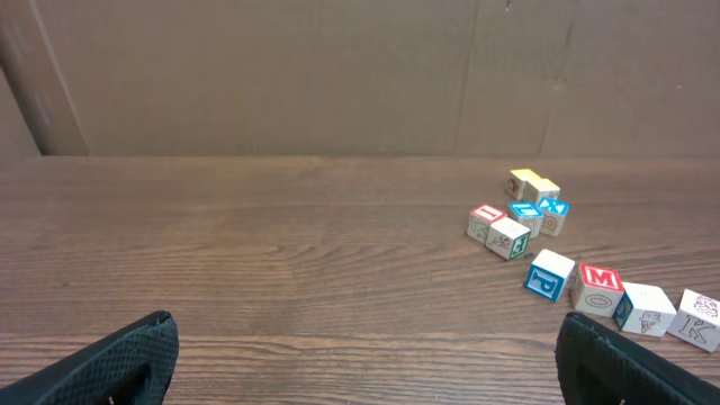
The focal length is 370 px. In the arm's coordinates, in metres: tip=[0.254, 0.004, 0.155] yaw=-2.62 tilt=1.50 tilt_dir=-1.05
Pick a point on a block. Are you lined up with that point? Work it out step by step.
Block: at (644, 315)
Where the gripper would land, going straight down: below the picture
Error right in the picture ≈ 0.229 m
Error up in the picture ≈ 0.139 m
Picture right, in the arm's axes = (cos(yaw), sin(yaw)) = (cos(-2.62), sin(-2.62)) = (-0.867, -0.498)
Picture up, in the arm's axes = (-sin(yaw), cos(yaw)) = (0.498, -0.867)
Move = error right * picture right + error up * picture up = 0.229 * (-0.867, -0.498) + 0.139 * (0.498, -0.867) = (-0.129, -0.235) m
Target = tip + move = (0.254, 0.004) + (-0.129, -0.235) = (0.125, -0.231) m
Distance to move = sqrt((-0.129)^2 + (-0.235)^2) = 0.268 m
Lined up (within 0.02 m)? 0.268 >= 0.02, so no
